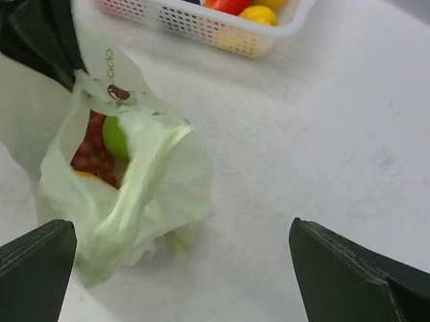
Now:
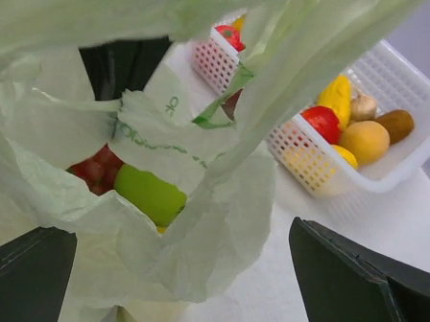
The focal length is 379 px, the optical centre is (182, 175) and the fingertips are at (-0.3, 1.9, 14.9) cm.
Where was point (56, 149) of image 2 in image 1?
[62, 154]
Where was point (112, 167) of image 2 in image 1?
[93, 137]
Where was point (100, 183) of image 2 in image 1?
[93, 152]
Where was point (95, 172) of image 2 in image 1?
[84, 148]
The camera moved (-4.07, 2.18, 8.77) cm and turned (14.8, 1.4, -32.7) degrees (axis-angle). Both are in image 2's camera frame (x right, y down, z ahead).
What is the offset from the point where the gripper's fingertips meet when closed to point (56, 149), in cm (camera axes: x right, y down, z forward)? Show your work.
Match in image 1: (62, 154)
Lens distortion: small
With the camera's turn undone = (62, 154) rotated by (-14.8, -1.4, 32.7) degrees = (56, 183)
Shift in y = 183 - 149 = 34 px
Pixels from centre = 183 - 175 = 8 px
Depth = (focal length * move down - pixels from centre * move ahead) / shift = (379 * 2.18 - 8 * 8.77) / 34 = (826.22 - 70.16) / 34 = 756.06 / 34 = 22.2 cm
Right of the camera = (x - centre x) * depth / focal length = (56 - 182) * 22.2 / 379 = -7.4 cm
Down from the camera = (y - centre y) * depth / focal length = (149 - 175) * 22.2 / 379 = -1.5 cm
Offset = (right, down, depth) - fingertips = (-7.4, -1.5, 22.2) - (-0.3, 1.9, 14.9) = (-7.1, -3.4, 7.3) cm
Between the fingers? no
